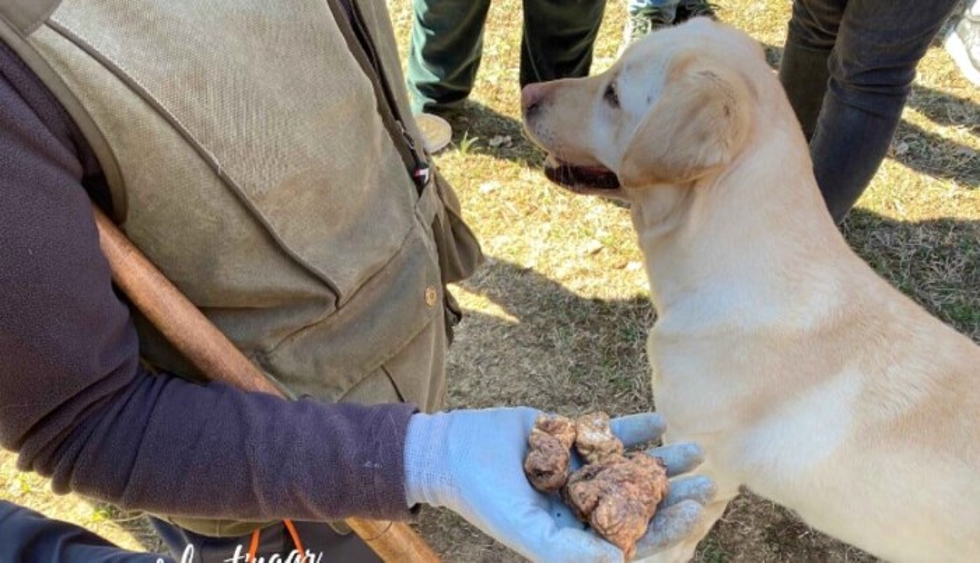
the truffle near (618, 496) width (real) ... 7 cm.
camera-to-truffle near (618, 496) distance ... 88 cm.
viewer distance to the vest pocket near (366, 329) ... 103 cm.
